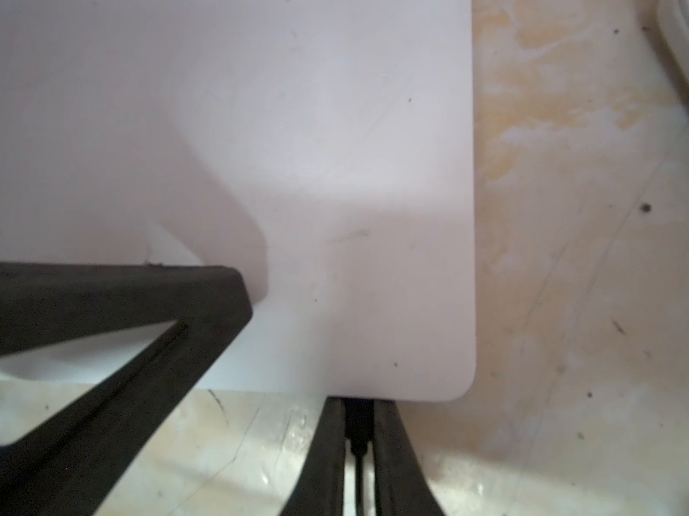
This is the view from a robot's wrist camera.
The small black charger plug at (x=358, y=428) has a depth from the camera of 0.092 metres.
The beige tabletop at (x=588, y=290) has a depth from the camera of 0.087 metres.
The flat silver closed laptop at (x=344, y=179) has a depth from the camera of 0.085 metres.
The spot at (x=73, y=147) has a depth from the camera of 0.100 metres.
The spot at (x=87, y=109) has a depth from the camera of 0.099 metres.
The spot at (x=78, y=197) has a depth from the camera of 0.101 metres.
